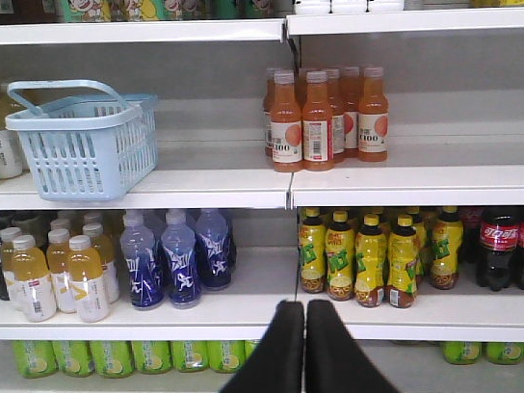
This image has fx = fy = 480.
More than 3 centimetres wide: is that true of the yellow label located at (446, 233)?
yes
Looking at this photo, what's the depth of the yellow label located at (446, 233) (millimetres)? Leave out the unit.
1042
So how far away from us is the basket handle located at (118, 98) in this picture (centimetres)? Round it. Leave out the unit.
83
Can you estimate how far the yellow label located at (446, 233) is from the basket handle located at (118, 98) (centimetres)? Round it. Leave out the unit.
71
